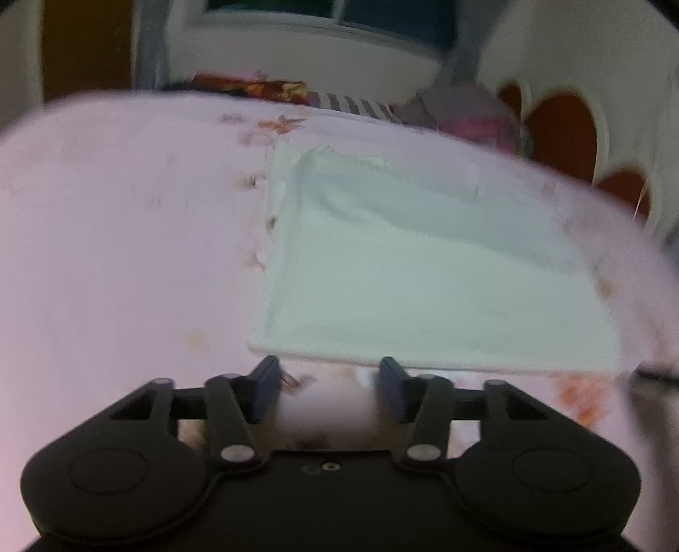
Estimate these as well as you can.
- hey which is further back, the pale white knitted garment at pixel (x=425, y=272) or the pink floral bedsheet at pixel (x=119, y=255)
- Comparing the pale white knitted garment at pixel (x=425, y=272) with the pink floral bedsheet at pixel (x=119, y=255), the object at greater depth is the pale white knitted garment.
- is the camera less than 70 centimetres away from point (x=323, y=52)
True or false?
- False.
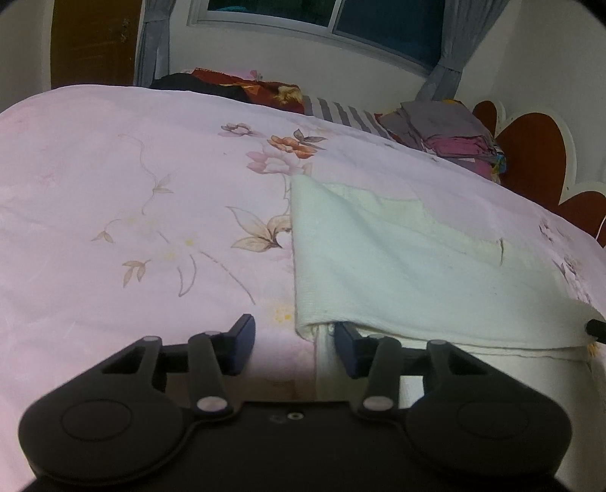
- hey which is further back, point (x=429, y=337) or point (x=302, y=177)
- Comparing point (x=429, y=337) with point (x=302, y=177), the object at greater depth is point (x=302, y=177).
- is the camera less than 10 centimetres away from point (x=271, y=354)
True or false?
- False.
